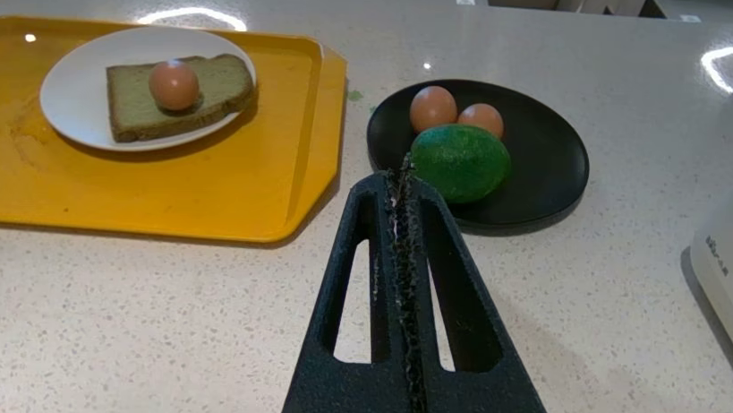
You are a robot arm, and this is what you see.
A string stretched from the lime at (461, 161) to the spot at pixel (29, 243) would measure 34.1 centimeters.
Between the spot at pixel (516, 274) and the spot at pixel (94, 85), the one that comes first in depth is the spot at pixel (516, 274).
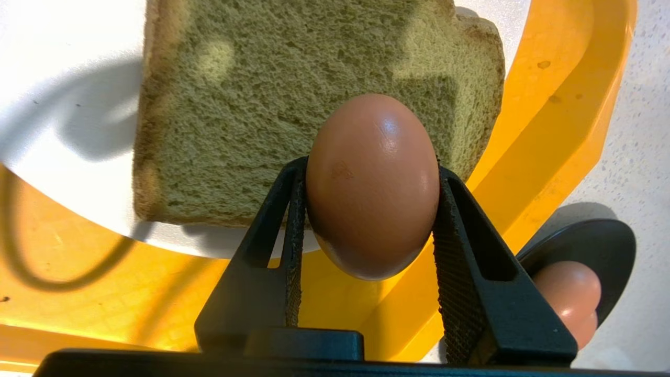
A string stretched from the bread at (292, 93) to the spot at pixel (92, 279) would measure 11.9 centimeters.
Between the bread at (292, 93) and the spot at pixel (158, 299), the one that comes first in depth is the bread at (292, 93).
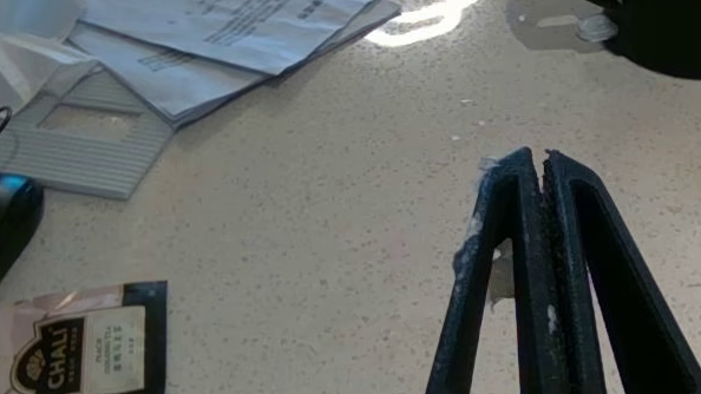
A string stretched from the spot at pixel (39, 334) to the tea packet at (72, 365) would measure 3.1 centimeters.
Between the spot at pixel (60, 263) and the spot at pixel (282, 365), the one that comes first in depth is the spot at pixel (282, 365).
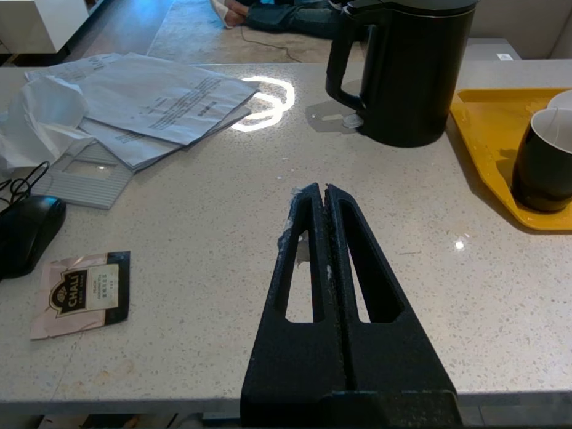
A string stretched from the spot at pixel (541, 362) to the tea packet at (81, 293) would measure 44.7 centimeters.
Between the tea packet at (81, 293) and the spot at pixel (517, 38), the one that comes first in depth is the tea packet at (81, 293).
